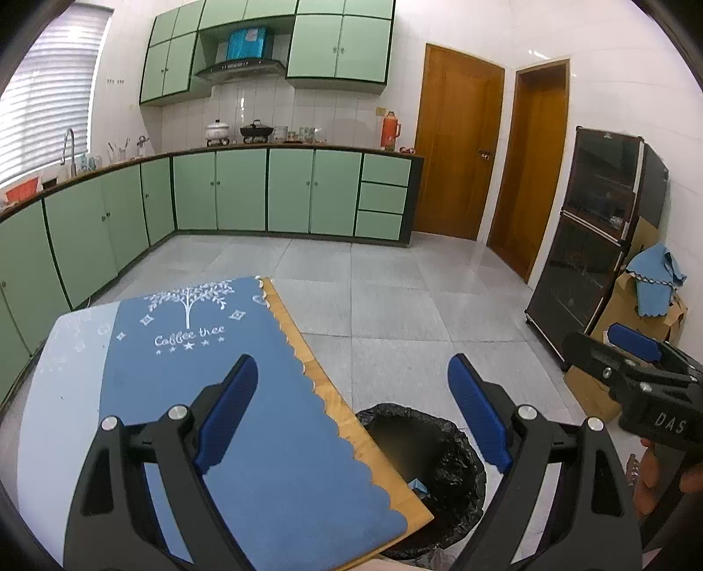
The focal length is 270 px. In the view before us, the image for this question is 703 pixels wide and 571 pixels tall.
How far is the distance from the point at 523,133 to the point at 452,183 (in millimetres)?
995

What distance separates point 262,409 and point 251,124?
224.0 centimetres

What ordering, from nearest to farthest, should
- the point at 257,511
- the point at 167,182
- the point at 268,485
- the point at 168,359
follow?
1. the point at 257,511
2. the point at 268,485
3. the point at 168,359
4. the point at 167,182

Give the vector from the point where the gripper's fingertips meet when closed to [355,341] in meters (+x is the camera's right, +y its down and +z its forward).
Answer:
(0.009, 0.202, 1.056)

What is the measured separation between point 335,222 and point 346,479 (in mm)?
2018

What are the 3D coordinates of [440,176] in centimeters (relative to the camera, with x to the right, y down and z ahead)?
(86.2, -110.7, 243.4)

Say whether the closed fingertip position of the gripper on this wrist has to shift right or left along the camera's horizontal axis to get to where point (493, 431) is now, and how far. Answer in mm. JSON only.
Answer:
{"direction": "right", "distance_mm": 46}

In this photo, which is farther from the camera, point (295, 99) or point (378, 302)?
point (295, 99)

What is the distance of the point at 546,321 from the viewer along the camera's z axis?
120.5 centimetres

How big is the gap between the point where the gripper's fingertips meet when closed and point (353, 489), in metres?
0.196

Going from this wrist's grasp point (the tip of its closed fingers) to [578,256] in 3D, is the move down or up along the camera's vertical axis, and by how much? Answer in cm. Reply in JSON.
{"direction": "up", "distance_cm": 18.8}

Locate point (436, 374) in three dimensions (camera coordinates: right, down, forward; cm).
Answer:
(34.4, 35.7, 104.3)

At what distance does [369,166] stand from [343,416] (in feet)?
6.264

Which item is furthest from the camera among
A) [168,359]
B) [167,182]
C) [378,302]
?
[167,182]

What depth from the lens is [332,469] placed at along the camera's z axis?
241mm

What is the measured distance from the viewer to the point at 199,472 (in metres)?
0.054

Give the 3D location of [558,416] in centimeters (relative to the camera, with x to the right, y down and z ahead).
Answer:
(88.3, 55.4, 81.4)

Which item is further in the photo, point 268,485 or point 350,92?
point 350,92

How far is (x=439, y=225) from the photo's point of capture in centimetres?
269.2

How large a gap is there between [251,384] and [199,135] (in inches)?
117.15

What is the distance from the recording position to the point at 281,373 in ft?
1.170

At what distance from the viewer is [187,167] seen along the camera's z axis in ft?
5.916

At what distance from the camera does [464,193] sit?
251.0 cm

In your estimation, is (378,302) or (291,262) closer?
(378,302)

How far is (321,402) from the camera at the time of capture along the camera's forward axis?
32.5cm

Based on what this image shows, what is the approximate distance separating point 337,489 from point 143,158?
227.1 centimetres

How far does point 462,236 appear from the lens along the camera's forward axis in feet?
9.020
